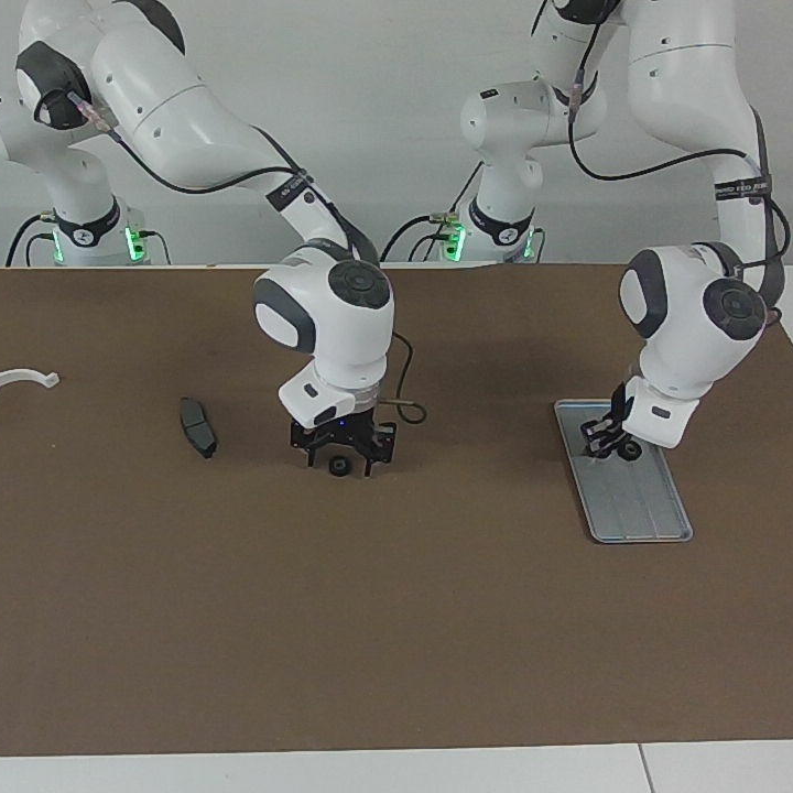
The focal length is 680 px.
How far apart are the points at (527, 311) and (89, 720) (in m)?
0.914
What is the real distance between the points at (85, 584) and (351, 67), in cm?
131.3
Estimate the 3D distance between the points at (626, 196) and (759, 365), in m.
0.983
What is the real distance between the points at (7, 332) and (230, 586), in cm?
59.4
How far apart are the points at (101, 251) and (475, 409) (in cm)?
77.7
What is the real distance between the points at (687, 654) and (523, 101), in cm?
85.5
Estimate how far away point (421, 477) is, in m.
0.992
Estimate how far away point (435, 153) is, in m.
1.803
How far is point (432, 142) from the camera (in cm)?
177.0
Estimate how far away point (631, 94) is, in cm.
79.4
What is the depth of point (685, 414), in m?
0.808
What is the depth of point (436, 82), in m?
1.631
